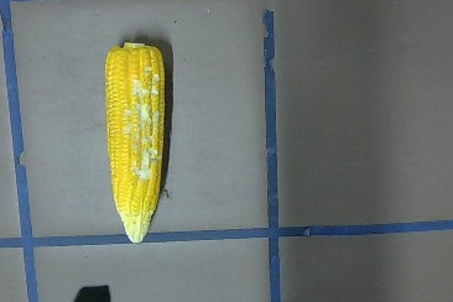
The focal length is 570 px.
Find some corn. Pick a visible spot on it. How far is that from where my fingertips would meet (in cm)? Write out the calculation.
Where the fingertips would meet: at (281, 297), depth ≈ 16.0 cm
Corn: at (133, 67), depth ≈ 48.2 cm
Forward = object depth - fingertip depth = 48.2 - 16.0 = 32.2 cm
Right of the fingertips ≈ -10.0 cm
Down from the fingertips ≈ -7.8 cm
Total distance = sqrt(forward^2 + right^2 + down^2) = sqrt(32.2^2 + (-10.0)^2 + (-7.8)^2) = 34.6 cm
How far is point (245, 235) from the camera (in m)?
0.557
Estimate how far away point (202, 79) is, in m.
0.530
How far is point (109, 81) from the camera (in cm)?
49.1
